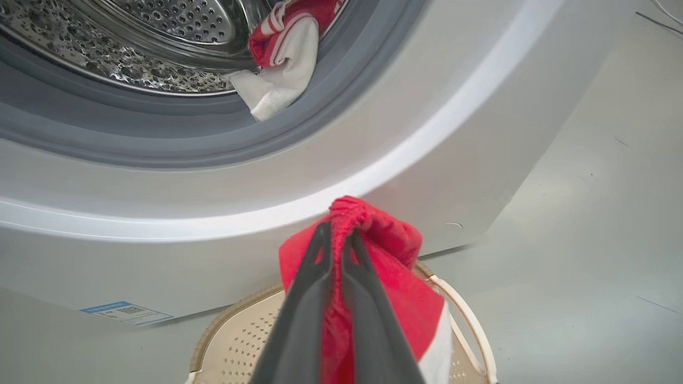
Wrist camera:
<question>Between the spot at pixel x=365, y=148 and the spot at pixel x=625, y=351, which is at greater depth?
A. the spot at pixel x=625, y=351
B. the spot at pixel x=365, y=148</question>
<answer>A. the spot at pixel x=625, y=351</answer>
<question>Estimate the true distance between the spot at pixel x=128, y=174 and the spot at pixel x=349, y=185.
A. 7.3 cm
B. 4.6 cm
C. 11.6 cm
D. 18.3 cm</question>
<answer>D. 18.3 cm</answer>
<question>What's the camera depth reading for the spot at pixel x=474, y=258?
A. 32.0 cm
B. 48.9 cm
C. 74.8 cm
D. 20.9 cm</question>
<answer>B. 48.9 cm</answer>
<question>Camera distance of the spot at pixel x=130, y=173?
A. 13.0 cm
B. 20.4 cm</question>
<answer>B. 20.4 cm</answer>
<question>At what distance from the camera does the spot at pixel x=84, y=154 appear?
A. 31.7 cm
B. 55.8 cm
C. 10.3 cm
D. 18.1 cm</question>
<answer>D. 18.1 cm</answer>
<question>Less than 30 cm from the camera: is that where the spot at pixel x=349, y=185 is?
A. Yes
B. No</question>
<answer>A. Yes</answer>
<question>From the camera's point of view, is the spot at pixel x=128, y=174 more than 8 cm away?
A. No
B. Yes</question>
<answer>B. Yes</answer>
